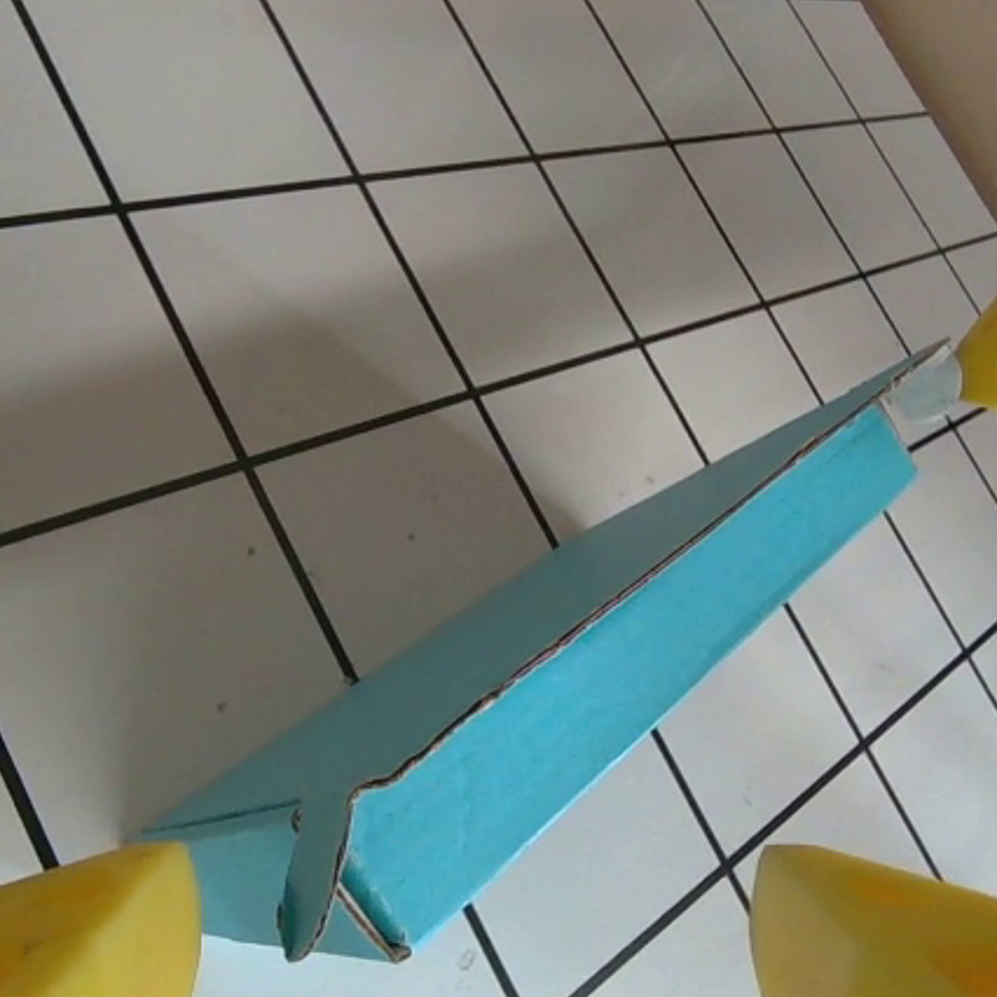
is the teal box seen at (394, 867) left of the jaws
yes

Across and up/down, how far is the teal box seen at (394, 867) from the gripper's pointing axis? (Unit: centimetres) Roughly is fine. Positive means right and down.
-1, 4

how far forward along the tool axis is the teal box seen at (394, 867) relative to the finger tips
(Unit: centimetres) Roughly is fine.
4

